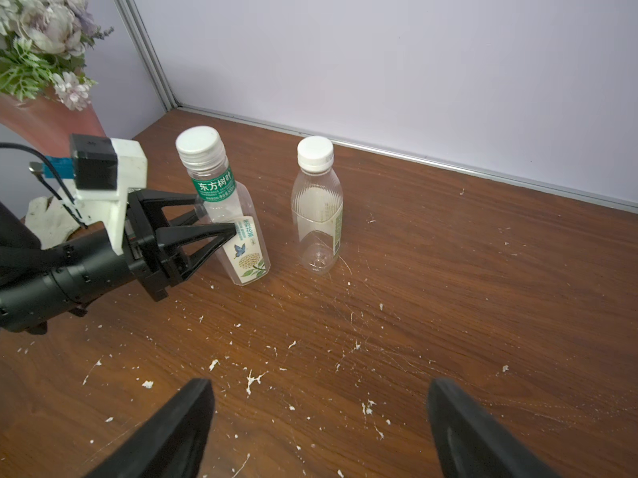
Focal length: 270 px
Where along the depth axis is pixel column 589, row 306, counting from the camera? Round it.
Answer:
42 centimetres
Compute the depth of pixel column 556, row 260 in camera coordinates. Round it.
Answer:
47 centimetres
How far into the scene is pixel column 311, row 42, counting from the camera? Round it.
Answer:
53 centimetres
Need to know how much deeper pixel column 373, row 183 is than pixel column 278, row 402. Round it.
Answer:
26 centimetres
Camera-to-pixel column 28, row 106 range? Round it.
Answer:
34 centimetres
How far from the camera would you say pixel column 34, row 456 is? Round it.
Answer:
29 centimetres
